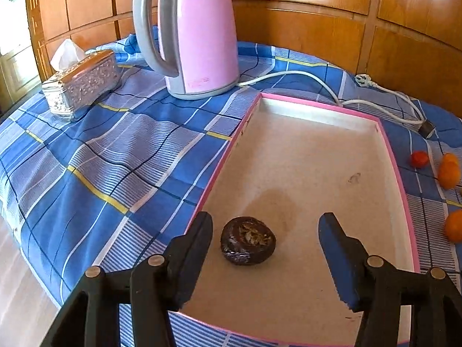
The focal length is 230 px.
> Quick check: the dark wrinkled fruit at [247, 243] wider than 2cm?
yes
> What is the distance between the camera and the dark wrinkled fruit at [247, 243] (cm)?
16.0cm
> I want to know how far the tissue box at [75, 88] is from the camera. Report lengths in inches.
12.3in
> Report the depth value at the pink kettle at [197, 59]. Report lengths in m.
0.327m
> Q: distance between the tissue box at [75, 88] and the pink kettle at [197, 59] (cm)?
26.8cm
